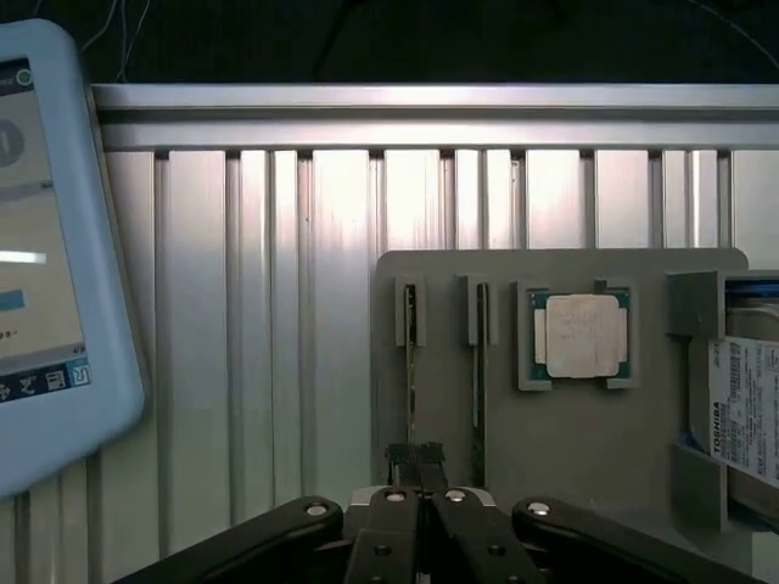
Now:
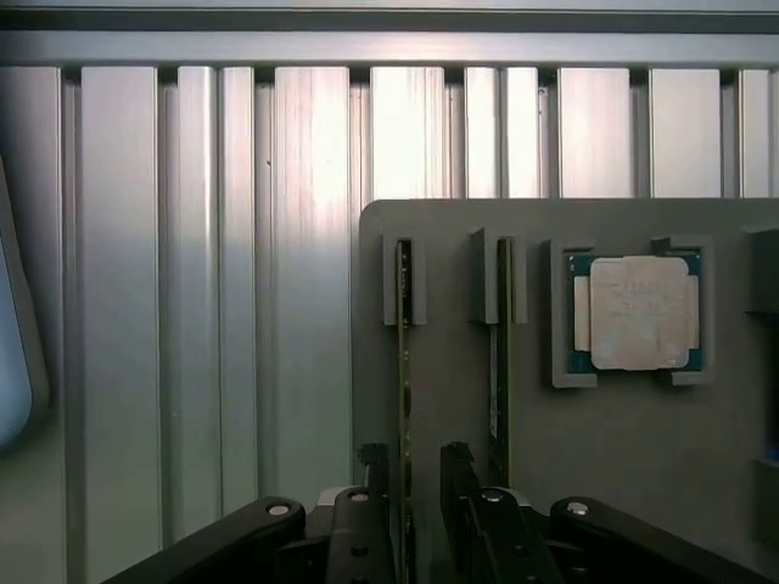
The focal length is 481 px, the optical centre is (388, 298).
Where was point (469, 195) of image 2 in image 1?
[458, 241]
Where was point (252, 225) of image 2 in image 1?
[296, 266]
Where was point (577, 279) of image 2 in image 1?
[537, 311]
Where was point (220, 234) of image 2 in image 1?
[272, 275]
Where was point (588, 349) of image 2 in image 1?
[545, 362]
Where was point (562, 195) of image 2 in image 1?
[528, 245]
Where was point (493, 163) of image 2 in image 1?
[476, 221]
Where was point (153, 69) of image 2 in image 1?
[223, 152]
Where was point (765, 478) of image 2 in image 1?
[676, 457]
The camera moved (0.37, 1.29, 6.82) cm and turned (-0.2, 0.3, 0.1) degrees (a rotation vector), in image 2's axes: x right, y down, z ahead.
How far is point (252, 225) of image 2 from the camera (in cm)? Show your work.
Same point in image 1: (296, 266)
Lens distortion: small
Corrected for the turn = (296, 266) rotated by (0.2, -0.3, -0.1) degrees = (293, 264)
Shift in x = 293 − 252 = 41 px
Pixels from centre = 293 − 388 = -95 px
Depth = (focal length × move right − pixels from centre × move ahead) / shift = (481 × 0.37 − (-95) × 6.82) / 41 = (177.97 − (-647.9)) / 41 = 825.87 / 41 = 20.1 cm
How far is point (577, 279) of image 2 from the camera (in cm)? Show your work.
Same point in image 1: (537, 311)
Lens distortion: small
Corrected for the turn = (537, 311) rotated by (0.2, -0.3, -0.1) degrees = (534, 309)
Shift in x = 534 − 577 = -43 px
Pixels from centre = 534 − 388 = 146 px
Depth = (focal length × move right − pixels from centre × move ahead) / shift = (481 × 0.37 − 146 × 6.82) / (-43) = (177.97 − 995.72) / (-43) = -817.75 / (-43) = 19.0 cm
